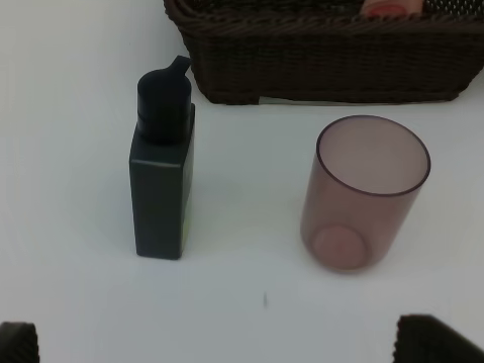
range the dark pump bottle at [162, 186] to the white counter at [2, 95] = 24.6 centimeters.
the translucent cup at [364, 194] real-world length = 11.0 centimeters.
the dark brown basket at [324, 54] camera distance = 49.3 centimeters.
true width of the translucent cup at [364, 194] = 6.6 centimeters.
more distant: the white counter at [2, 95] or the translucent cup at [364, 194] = The white counter.
